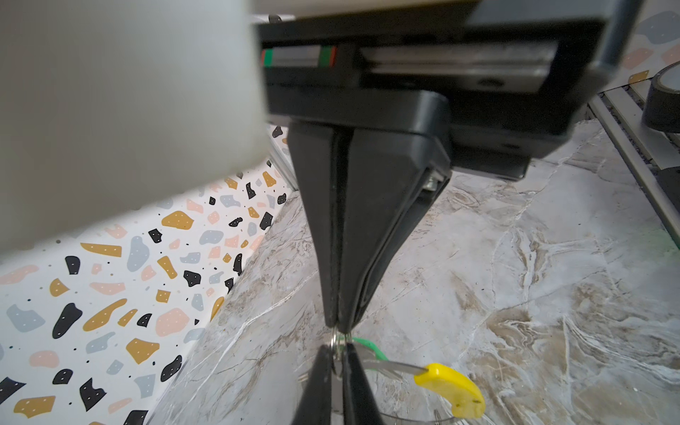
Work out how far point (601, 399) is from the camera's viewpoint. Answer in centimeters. ~20.2 cm
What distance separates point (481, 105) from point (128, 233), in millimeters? ~610 mm
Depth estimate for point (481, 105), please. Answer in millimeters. ~65 mm
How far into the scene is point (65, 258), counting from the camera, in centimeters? ~40.2 cm
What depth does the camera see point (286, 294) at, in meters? ~0.481 m
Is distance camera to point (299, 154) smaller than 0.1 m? yes
